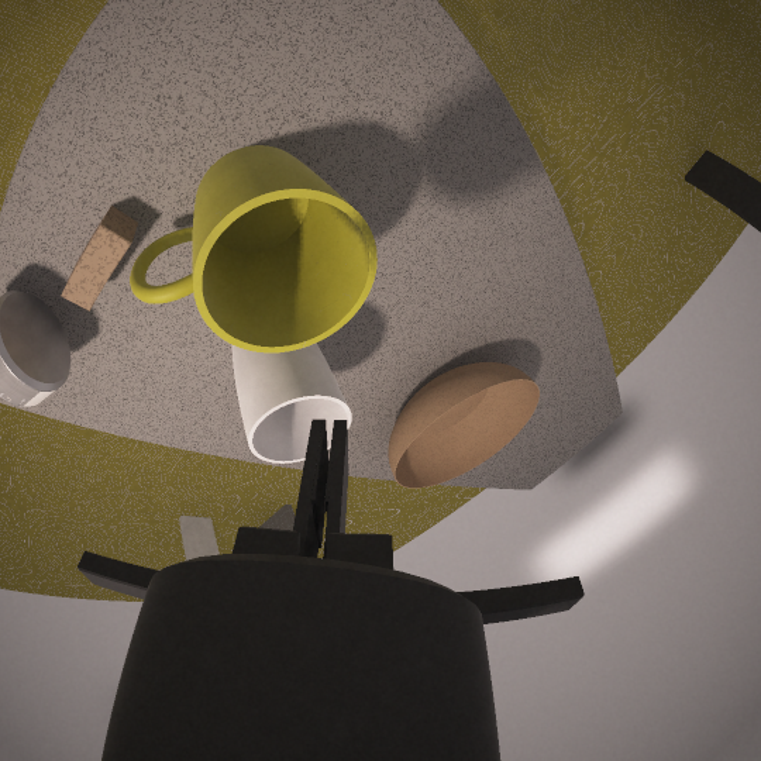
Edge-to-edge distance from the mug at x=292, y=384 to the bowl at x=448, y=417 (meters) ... 0.145
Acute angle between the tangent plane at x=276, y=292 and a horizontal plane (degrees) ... 89
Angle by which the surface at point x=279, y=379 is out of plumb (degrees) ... 0
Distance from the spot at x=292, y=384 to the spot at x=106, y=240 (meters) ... 0.164
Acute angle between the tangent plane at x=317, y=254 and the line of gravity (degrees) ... 1
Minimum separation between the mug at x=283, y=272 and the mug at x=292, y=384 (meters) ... 0.051
